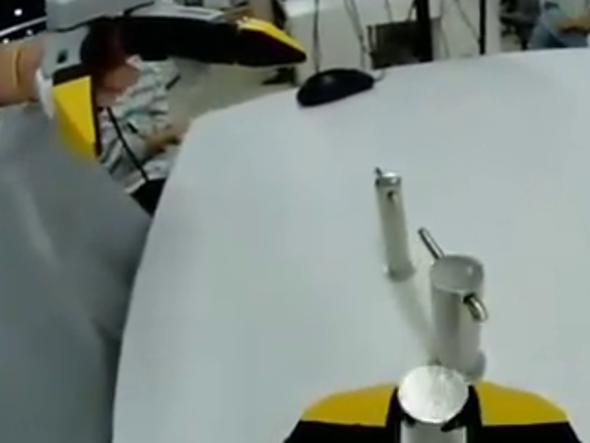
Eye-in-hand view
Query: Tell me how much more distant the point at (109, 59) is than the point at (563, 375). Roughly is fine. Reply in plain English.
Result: Roughly 12 cm farther from the camera.
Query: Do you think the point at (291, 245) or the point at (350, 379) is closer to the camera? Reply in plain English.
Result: The point at (350, 379) is closer to the camera.
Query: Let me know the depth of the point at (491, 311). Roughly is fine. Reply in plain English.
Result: Approximately 18 cm.
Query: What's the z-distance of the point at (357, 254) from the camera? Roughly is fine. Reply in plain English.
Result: Close to 25 cm.
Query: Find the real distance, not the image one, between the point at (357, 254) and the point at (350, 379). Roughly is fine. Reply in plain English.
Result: The distance is about 9 cm.
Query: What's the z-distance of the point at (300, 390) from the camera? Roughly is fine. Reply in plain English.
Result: I'd say 18 cm.
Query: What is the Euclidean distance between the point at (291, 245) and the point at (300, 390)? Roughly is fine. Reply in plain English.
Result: Around 11 cm.
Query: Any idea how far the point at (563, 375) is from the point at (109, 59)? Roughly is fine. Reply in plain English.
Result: I'd say 34 cm.
